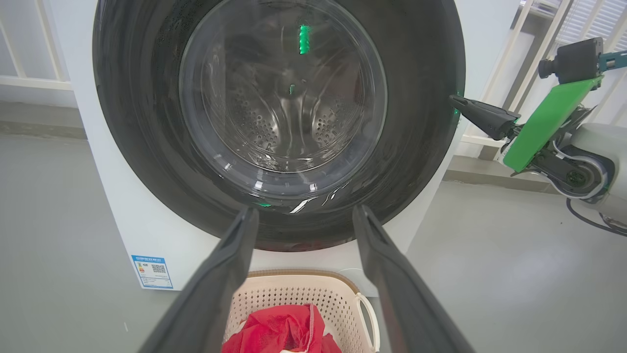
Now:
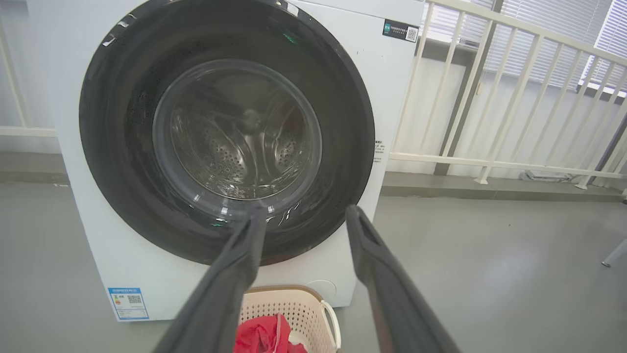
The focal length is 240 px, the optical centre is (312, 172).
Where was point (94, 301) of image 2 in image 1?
[120, 263]
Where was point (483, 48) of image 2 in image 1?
[563, 13]
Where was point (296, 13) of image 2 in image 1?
out of view
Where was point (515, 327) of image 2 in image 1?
[569, 341]
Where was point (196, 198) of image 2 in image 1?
[227, 167]
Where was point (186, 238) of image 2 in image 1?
[214, 211]
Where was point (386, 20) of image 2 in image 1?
out of view
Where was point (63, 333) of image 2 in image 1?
[87, 293]
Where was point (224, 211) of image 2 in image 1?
[258, 185]
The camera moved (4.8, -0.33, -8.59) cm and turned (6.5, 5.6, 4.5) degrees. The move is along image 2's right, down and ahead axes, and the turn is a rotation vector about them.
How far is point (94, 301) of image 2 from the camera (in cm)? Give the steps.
Same point in image 1: (120, 263)
Lens distortion: too large to triangulate
Depth by eye: about 62.0 cm
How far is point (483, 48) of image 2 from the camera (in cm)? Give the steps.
Same point in image 1: (563, 13)
Lens distortion: too large to triangulate
Depth by eye: about 143.5 cm
